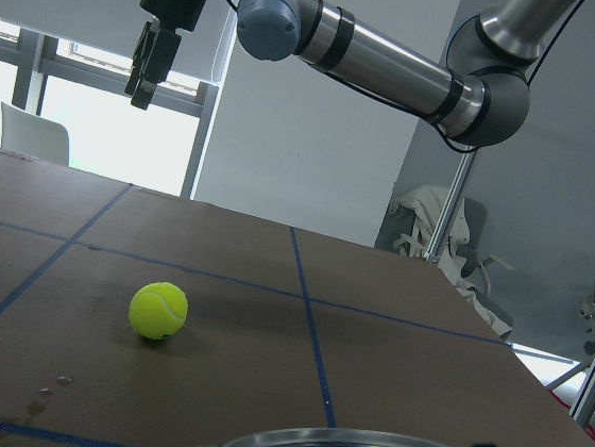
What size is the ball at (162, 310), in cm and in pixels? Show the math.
Real size ≈ 6.7 cm
Edges: (129, 310), (187, 310)
Apparent size = 187 − 129 = 58 px
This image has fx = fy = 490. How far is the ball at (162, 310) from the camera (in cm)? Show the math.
Distance from the camera = focal length × real size / apparent size = 490 × 6.7 / 58 = 56.6 cm
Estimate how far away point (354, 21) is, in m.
0.608
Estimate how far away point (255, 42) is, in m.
0.555
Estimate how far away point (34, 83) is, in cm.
236.7
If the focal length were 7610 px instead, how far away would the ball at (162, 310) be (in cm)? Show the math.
Distance from the camera = focal length × real size / apparent size = 7610 × 6.7 / 58 = 879.1 cm
